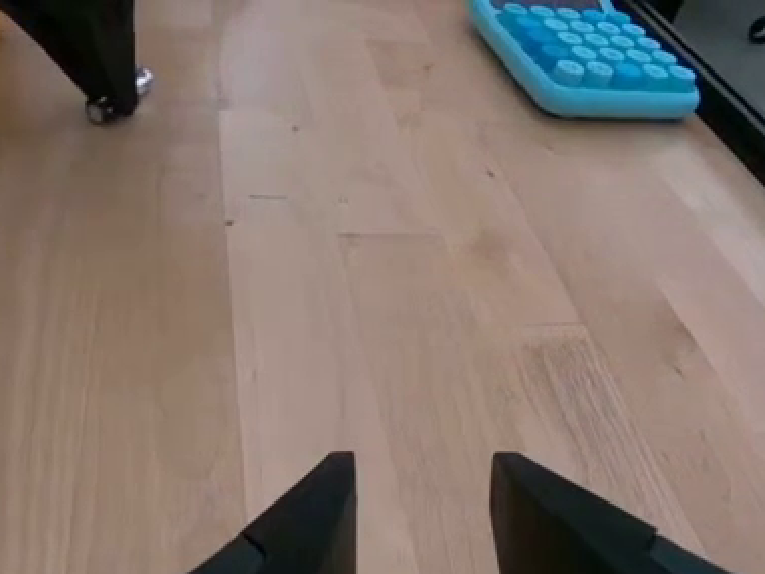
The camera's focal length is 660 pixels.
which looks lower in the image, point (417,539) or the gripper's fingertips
Point (417,539).

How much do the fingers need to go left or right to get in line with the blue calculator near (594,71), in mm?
Right: 119 millimetres.

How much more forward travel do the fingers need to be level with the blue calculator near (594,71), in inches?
11.9 inches.

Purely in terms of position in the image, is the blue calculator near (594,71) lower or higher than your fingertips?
Higher.

